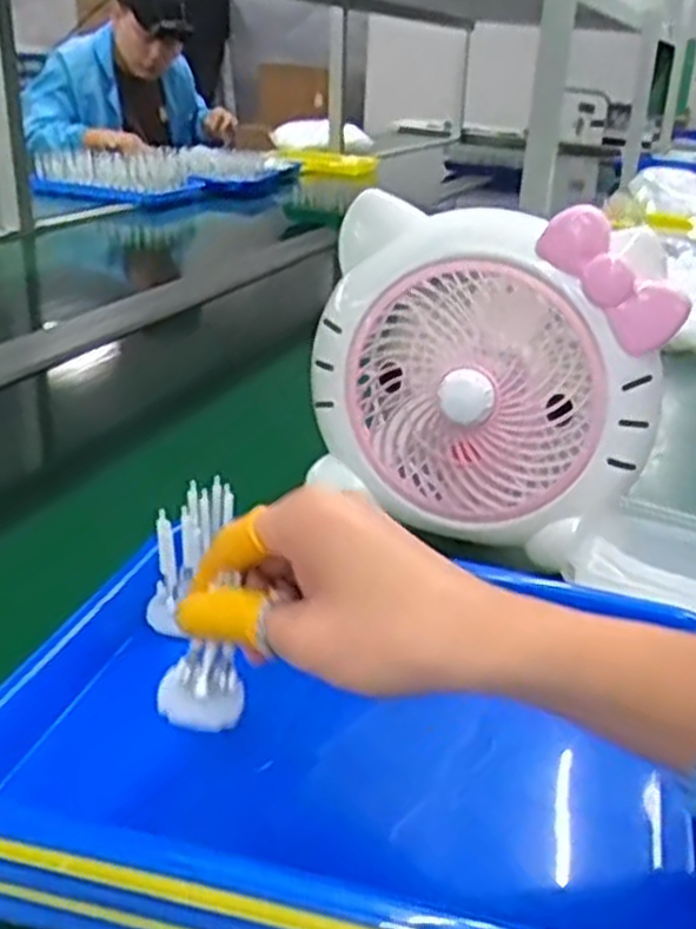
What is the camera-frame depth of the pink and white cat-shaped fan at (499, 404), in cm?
66.2
